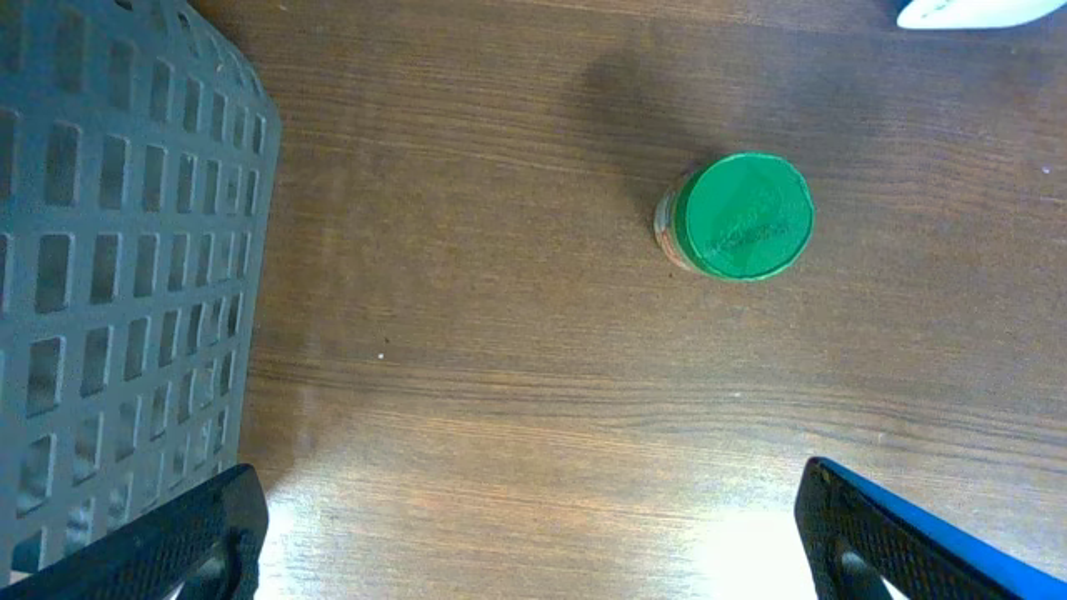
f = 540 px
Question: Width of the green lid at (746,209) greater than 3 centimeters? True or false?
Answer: True

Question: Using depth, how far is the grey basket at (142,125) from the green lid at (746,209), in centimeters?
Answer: 27.3 centimeters

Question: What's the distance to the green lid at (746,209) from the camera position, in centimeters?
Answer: 27.6 centimeters

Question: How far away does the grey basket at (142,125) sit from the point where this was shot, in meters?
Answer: 0.215 meters

